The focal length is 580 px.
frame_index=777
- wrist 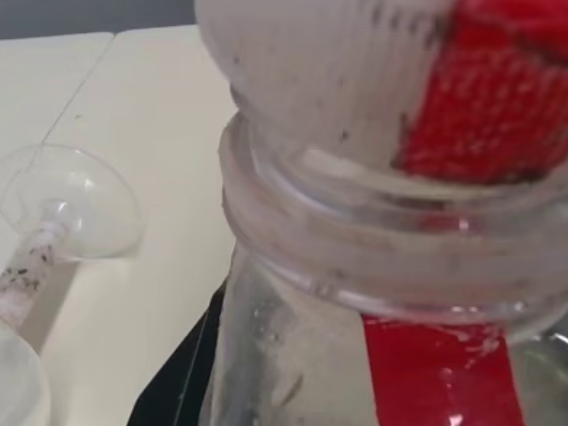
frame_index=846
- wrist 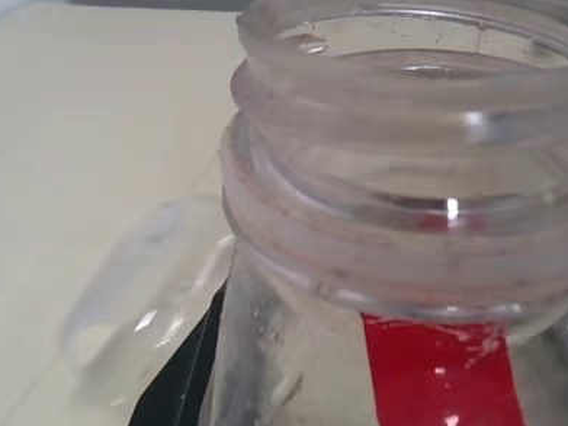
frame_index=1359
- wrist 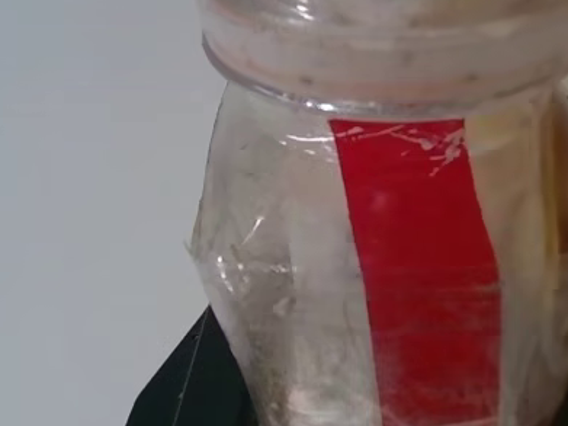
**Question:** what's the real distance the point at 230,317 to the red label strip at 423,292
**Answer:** 2.3 cm

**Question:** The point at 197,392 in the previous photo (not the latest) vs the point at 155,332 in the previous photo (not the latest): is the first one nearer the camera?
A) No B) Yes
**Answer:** B)

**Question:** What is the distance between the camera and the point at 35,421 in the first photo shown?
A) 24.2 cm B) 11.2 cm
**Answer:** A)

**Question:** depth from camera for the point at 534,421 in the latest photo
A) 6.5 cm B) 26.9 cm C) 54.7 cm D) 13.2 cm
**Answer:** A)

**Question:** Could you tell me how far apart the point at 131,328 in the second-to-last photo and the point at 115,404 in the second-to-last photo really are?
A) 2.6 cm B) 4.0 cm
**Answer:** B)

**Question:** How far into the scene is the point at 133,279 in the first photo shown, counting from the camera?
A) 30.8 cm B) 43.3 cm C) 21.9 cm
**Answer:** A)

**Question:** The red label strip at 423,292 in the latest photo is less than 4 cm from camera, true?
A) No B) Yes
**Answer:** A)

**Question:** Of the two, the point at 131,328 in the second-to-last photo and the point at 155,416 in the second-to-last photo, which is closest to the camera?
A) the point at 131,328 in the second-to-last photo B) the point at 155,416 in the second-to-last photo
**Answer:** B)

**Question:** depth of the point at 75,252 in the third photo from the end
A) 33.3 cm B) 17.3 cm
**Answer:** A)

